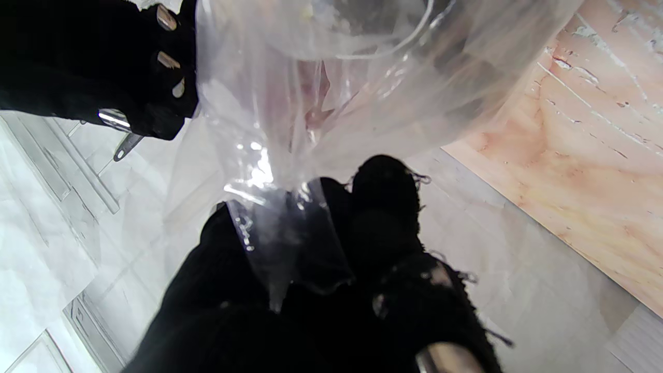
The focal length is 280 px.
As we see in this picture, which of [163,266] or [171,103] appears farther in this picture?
[163,266]

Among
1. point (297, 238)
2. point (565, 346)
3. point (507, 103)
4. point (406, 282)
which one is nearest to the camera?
point (406, 282)

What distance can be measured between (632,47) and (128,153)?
26.88 inches

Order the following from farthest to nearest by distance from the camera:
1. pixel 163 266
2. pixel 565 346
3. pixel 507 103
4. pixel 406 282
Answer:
pixel 163 266, pixel 565 346, pixel 507 103, pixel 406 282

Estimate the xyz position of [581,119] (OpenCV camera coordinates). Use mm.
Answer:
(200, -59, 223)

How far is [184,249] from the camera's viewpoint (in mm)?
497

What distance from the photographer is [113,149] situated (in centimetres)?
54.9

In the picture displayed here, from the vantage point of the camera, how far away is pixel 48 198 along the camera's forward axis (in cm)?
54.8

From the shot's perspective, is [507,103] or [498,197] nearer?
[507,103]

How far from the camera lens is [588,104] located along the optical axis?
207 mm

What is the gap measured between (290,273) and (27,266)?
2.383 ft

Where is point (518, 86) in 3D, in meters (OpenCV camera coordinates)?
(0.161, -0.092, 0.241)

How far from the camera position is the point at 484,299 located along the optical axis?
0.441 metres

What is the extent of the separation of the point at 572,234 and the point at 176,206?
2.086ft

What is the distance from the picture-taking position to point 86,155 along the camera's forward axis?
55.6 centimetres

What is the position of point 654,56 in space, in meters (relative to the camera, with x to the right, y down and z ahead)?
(0.176, -0.075, 0.149)

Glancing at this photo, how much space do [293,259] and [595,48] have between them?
0.221 m

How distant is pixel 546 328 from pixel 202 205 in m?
0.591

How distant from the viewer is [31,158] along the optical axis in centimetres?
56.9

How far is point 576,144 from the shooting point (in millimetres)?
250

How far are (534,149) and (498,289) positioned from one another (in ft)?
0.812

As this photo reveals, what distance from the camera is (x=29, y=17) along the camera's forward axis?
0.453ft
